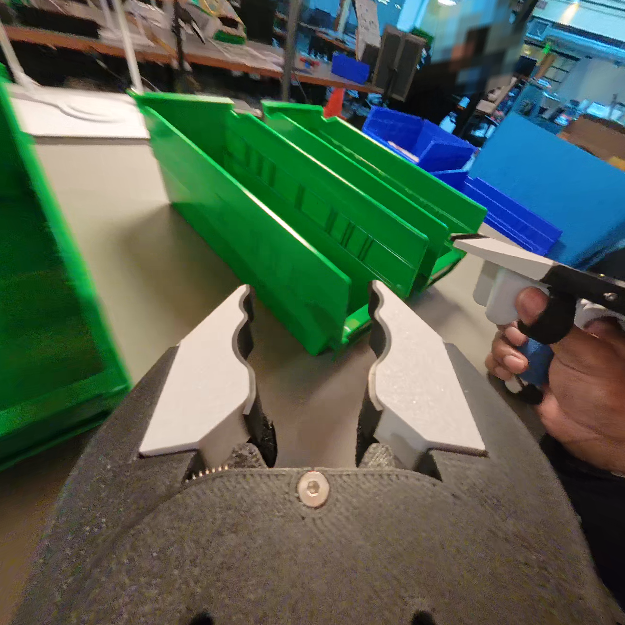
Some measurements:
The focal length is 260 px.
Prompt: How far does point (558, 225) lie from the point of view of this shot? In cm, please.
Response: around 63.5 cm

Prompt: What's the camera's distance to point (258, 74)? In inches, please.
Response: around 59.9 in

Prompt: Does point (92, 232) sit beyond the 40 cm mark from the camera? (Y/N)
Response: N

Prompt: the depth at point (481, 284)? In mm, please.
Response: around 256 mm

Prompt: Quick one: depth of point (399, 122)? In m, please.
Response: around 0.802 m

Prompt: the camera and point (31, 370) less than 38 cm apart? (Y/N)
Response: Y

